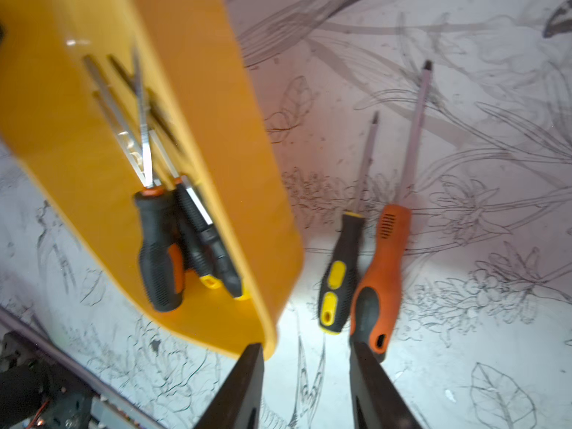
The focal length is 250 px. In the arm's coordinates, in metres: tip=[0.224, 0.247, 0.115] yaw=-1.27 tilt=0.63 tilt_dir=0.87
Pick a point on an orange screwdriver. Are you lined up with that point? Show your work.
Orange screwdriver: at (384, 264)
Where the gripper would land if it went straight down: (351, 302)
Error right in the picture ≈ 0.022 m
Error up in the picture ≈ 0.026 m
Picture right, in the arm's axes = (cos(yaw), sin(yaw)) = (cos(-1.27), sin(-1.27)) = (0.296, -0.955)
Picture up, in the arm's axes = (-sin(yaw), cos(yaw)) = (0.955, 0.296)
Move = error right · picture right + error up · picture up = 0.022 · (0.296, -0.955) + 0.026 · (0.955, 0.296) = (0.031, -0.013) m
Goal = tip + move = (0.224, 0.247) + (0.031, -0.013) = (0.255, 0.234) m
Length of the move = √(0.031² + (-0.013)²) = 0.034 m
Lined up (within 0.02 m)? 0.034 ≥ 0.02, so no
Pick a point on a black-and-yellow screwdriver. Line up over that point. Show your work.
Black-and-yellow screwdriver: at (339, 275)
Where the gripper would land if it went straight down: (351, 302)
Error right in the picture ≈ -0.008 m
Error up in the picture ≈ 0.017 m
Picture right, in the arm's axes = (cos(yaw), sin(yaw)) = (cos(-1.27), sin(-1.27)) = (0.296, -0.955)
Picture up, in the arm's axes = (-sin(yaw), cos(yaw)) = (0.955, 0.296)
Move = error right · picture right + error up · picture up = -0.008 · (0.296, -0.955) + 0.017 · (0.955, 0.296) = (0.014, 0.013) m
Goal = tip + move = (0.224, 0.247) + (0.014, 0.013) = (0.238, 0.260) m
Length of the move = √(0.014² + 0.013²) = 0.019 m
Lined up already (within 0.02 m)? 0.019 < 0.02, so yes
